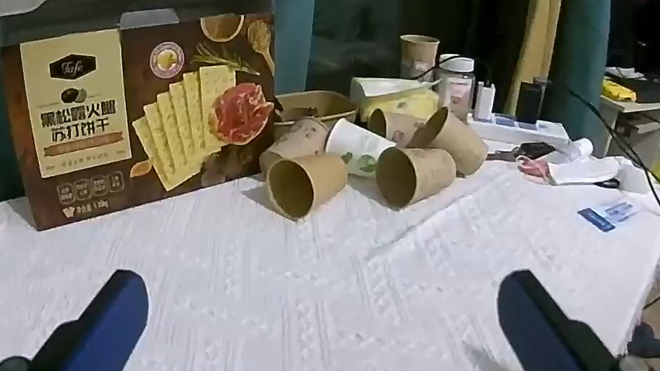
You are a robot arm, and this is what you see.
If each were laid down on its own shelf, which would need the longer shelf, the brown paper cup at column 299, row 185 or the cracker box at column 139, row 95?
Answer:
the cracker box
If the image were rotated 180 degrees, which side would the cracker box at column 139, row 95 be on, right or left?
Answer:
right
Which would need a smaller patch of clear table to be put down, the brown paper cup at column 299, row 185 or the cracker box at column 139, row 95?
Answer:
the brown paper cup
